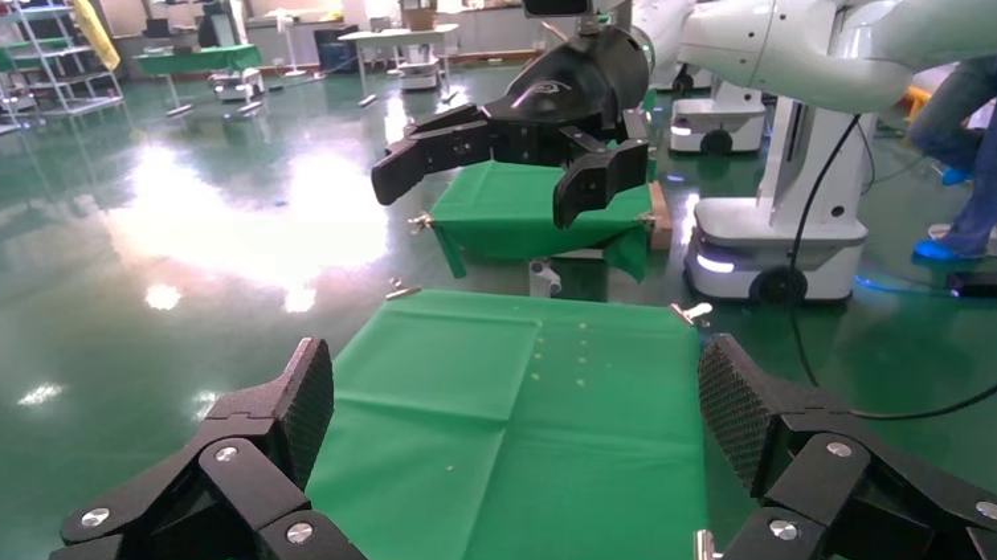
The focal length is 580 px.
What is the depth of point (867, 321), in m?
1.892
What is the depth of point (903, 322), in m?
1.891
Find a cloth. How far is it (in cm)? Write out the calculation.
Pixel: (490, 212)
Endpoints: (433, 219), (640, 222)
Size in the image = √((640 - 433)² + (222 - 219)²) = 207 px
True size ≈ 49.8 cm
Distance = focal length × true size / size in the image = 580 × 49.8 / 207 = 139.5 cm
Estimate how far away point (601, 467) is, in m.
0.720
